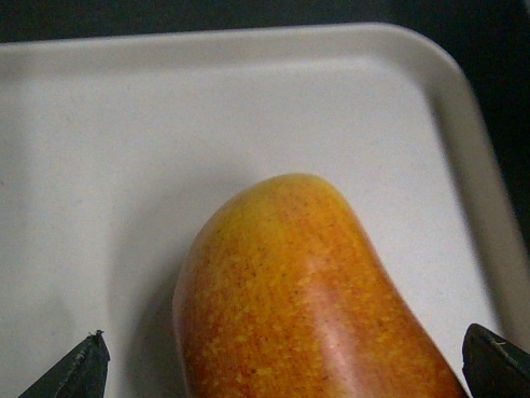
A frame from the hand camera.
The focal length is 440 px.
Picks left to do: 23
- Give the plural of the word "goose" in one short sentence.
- The plural of "goose" is "geese".
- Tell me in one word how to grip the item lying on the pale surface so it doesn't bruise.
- Gently
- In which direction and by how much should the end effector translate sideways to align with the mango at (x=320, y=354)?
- 0.5 centimeters right
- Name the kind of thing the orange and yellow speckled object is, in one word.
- Fruit
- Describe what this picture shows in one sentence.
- A smooth, orange-yellow fruit with a speckled skin lies in a pale tray with rounded corners, with dark gripper tips at the lower edges of the view.
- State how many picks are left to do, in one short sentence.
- There are 23 picks left to do.
